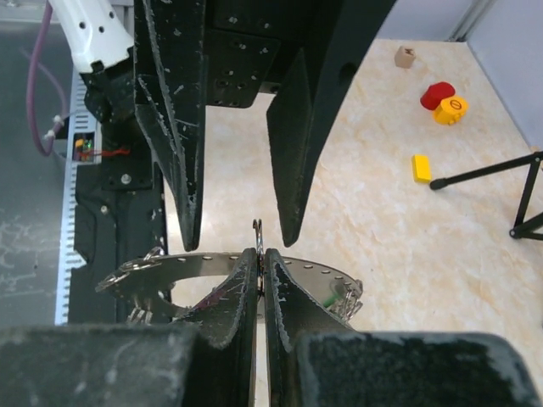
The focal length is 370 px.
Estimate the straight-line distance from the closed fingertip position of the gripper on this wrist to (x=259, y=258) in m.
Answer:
0.015

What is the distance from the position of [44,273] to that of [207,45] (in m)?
0.418

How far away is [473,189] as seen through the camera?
64.6 cm

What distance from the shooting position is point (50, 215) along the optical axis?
481 mm

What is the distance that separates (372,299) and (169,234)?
0.297 metres

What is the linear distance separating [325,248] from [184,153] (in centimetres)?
42.5

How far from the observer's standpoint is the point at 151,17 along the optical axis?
0.397 ft

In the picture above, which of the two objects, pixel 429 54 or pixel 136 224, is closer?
pixel 136 224

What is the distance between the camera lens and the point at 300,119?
0.154 m

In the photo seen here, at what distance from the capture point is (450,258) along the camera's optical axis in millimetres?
570

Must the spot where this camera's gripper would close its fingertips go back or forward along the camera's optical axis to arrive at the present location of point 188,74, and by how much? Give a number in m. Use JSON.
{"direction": "back", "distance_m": 0.021}

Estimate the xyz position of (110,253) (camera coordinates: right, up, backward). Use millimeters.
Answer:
(-207, -64, -472)

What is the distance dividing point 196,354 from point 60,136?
60.7cm

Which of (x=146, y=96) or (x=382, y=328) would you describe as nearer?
(x=146, y=96)

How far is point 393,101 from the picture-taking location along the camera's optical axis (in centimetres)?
71.5

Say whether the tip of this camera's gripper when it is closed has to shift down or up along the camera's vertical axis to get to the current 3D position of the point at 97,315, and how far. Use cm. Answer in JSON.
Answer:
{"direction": "down", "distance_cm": 11.3}

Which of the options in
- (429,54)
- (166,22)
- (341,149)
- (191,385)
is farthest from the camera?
(429,54)

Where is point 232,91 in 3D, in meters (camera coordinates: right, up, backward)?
(-0.019, 0.055, -0.181)

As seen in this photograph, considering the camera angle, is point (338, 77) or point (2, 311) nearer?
point (338, 77)

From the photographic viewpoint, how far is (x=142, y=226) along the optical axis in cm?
50.0

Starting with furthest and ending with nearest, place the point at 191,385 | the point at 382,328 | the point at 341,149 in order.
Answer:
the point at 341,149
the point at 382,328
the point at 191,385

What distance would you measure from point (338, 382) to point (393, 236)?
570 millimetres

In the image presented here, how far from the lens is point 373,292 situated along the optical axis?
51.9cm

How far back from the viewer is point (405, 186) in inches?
24.42

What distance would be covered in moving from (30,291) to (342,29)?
18.36 inches

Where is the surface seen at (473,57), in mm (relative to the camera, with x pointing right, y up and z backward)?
(463, 336, -836)

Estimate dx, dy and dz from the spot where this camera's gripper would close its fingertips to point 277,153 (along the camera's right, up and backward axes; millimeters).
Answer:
(6, 45, -29)
